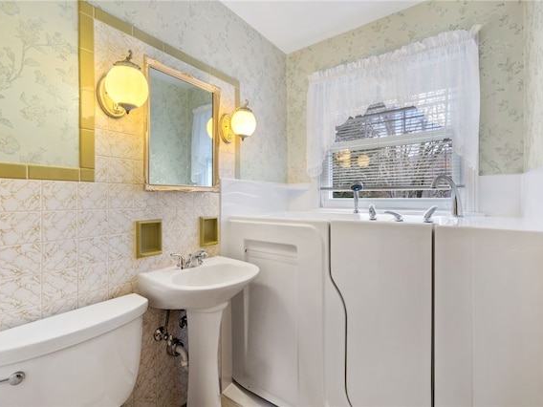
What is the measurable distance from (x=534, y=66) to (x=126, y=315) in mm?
2182

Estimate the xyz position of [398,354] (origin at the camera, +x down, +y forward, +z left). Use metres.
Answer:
(0.67, 1.14, -0.56)

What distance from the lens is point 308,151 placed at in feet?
7.18

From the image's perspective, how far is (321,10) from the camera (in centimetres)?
178

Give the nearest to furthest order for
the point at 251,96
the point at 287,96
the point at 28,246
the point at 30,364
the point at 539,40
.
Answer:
the point at 30,364, the point at 28,246, the point at 539,40, the point at 251,96, the point at 287,96

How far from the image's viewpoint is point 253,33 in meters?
1.98

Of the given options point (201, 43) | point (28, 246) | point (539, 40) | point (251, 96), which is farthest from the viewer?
point (251, 96)

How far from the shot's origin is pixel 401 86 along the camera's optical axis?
1793 mm

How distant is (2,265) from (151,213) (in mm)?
546

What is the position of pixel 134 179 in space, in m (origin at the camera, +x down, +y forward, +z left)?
(-0.12, 1.25, 0.66)

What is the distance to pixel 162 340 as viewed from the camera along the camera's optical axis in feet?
4.55

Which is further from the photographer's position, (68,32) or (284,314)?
(284,314)

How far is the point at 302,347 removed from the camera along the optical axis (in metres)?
1.39

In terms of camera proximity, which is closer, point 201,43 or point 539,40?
point 539,40

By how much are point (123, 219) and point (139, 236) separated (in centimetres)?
11

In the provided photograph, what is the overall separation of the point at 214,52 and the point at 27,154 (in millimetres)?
1195

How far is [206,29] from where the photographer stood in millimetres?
1626

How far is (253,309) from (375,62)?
6.26 feet

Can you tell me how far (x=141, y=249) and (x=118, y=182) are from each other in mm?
336

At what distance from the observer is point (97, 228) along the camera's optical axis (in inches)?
44.5

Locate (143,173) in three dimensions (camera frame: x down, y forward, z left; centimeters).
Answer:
(-15, 128, 62)

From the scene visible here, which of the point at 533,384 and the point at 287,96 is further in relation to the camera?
the point at 287,96

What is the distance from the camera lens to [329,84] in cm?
210
